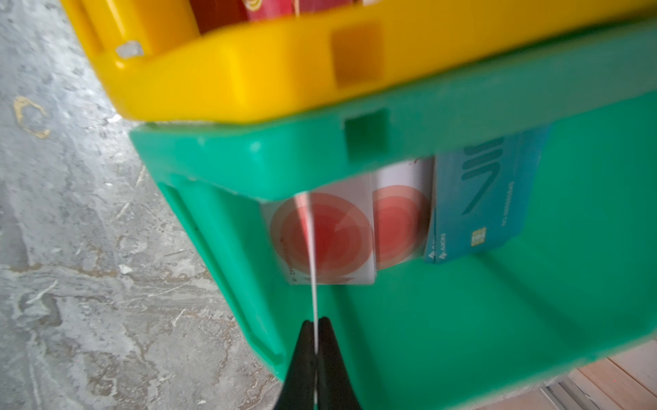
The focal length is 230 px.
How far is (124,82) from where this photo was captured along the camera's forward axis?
0.170 ft

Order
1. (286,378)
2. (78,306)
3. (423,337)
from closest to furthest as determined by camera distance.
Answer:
(286,378) → (423,337) → (78,306)

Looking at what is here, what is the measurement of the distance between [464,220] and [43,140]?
0.644ft

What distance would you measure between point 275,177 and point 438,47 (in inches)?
1.10

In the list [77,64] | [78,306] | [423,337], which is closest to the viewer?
[77,64]

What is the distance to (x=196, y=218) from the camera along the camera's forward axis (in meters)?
0.08

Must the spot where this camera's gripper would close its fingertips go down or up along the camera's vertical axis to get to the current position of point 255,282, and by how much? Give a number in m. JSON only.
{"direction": "up", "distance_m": 0.021}

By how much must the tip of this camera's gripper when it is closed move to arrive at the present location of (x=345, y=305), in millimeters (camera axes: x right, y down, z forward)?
(19, 5, 35)

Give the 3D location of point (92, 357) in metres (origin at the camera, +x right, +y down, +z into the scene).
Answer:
(-0.145, 0.097, 0.151)

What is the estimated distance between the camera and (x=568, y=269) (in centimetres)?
11.1

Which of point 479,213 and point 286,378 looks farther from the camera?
point 479,213

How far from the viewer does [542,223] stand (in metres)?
0.12

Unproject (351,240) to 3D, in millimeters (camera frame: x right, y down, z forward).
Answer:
(20, 19, 119)

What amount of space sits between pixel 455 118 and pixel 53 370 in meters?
0.25

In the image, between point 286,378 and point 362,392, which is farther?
point 362,392

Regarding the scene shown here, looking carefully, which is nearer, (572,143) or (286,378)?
(286,378)

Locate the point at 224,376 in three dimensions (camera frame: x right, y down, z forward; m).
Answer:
(-0.071, 0.133, 0.186)

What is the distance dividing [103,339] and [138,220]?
0.09 meters

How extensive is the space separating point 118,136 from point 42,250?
73 mm

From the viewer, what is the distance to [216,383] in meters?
0.19

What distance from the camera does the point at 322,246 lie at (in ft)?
0.40

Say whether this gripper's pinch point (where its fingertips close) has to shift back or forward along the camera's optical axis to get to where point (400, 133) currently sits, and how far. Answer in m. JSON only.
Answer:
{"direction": "back", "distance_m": 0.060}

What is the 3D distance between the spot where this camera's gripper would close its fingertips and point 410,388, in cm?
4.7

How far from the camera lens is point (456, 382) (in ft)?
0.31

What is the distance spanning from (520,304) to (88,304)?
0.23 meters

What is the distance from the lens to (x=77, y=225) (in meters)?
0.11

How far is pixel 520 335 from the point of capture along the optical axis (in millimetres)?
101
